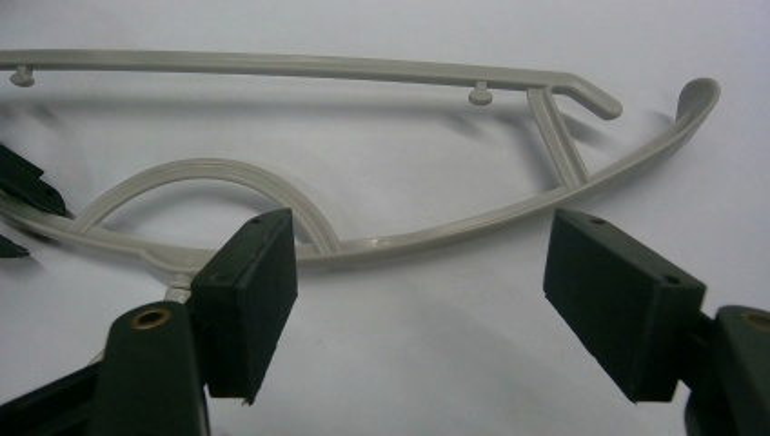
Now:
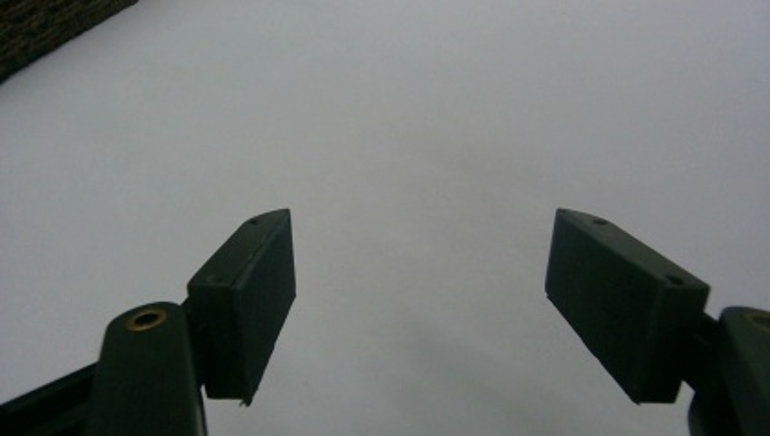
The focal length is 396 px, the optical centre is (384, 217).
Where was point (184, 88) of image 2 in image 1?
[183, 21]
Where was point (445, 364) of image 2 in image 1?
[465, 328]
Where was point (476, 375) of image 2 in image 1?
[496, 340]
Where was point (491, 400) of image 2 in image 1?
[510, 366]
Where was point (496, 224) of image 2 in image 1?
[522, 187]
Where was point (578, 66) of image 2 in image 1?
[614, 22]
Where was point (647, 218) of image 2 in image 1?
[678, 190]
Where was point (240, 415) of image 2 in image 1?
hidden
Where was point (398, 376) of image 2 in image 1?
[416, 339]
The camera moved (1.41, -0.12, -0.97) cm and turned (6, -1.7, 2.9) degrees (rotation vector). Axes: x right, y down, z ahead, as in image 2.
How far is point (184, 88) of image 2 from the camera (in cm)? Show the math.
Match in image 1: (183, 21)
Lens distortion: small
Without the rotation = (183, 21) rotated by (-6, 1.7, -2.9) degrees = (198, 82)
Disparity in x = 198 - 184 = 14 px
Pixels from centre = 198 - 384 = -186 px
Depth = (focal length * move right - pixels from centre * move ahead) / disparity = (396 * 1.41 - (-186) * (-0.97)) / 14 = (558.36 - 180.42) / 14 = 377.94 / 14 = 27.0 cm
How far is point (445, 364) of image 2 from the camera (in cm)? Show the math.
Match in image 1: (465, 328)
Lens distortion: small
Without the rotation = (465, 328) rotated by (-6, 1.7, -2.9) degrees = (487, 370)
Disparity in x = 487 - 445 = 42 px
Pixels from centre = 487 - 384 = 103 px
Depth = (focal length * move right - pixels from centre * move ahead) / disparity = (396 * 1.41 - 103 * (-0.97)) / 42 = (558.36 - (-99.91)) / 42 = 658.27 / 42 = 15.7 cm
